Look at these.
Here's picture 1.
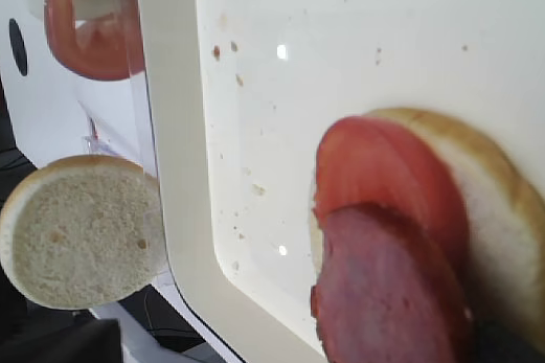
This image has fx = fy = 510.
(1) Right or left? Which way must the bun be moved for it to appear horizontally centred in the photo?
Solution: Left
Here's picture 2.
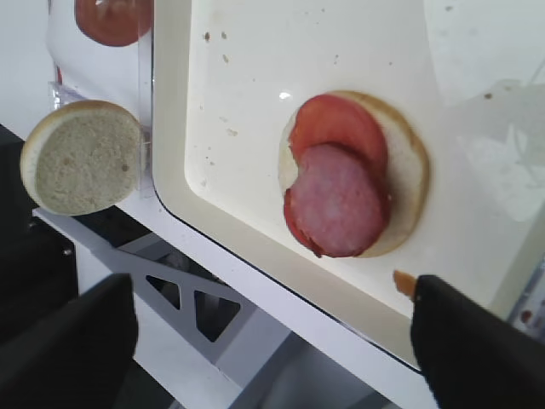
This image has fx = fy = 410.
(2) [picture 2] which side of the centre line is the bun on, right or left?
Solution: Left
